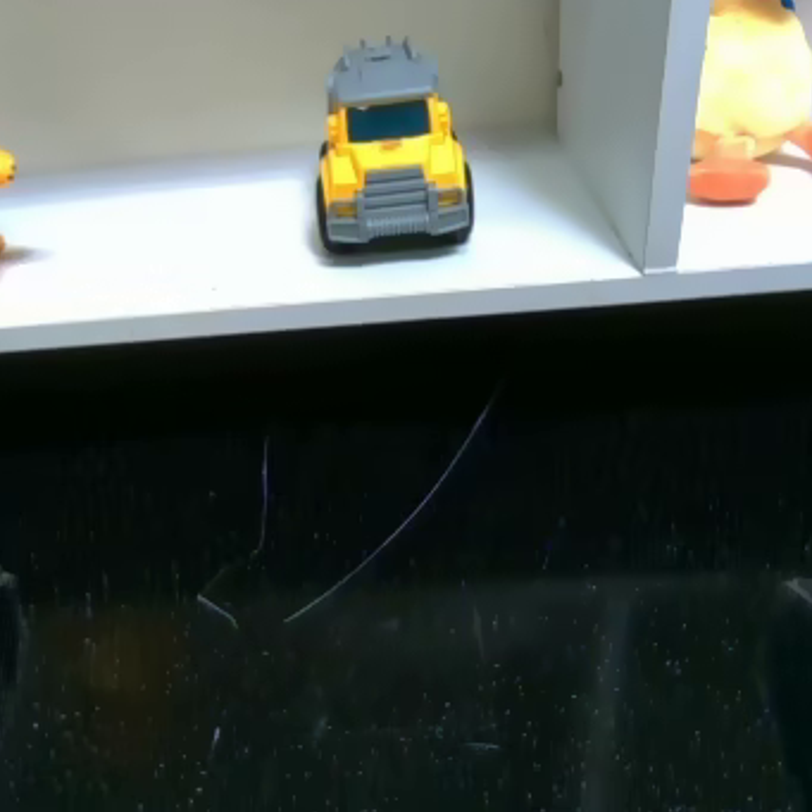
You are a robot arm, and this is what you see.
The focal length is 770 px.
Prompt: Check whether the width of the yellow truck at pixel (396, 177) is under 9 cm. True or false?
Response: True

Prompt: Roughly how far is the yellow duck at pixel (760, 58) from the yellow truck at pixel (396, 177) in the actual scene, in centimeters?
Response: 17.7 cm

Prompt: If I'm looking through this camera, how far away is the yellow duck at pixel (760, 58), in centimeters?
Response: 33.2 cm

